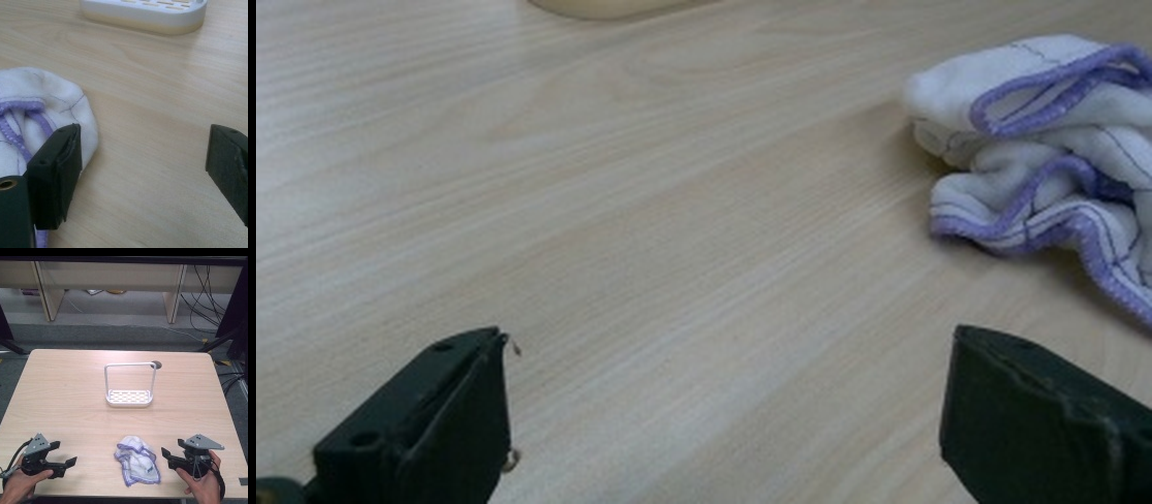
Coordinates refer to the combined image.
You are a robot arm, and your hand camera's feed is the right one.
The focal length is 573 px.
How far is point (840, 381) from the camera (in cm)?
16.4
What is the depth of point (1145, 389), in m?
0.184
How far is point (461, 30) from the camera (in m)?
0.242
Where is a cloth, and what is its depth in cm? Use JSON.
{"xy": [1085, 158], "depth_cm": 19.7}
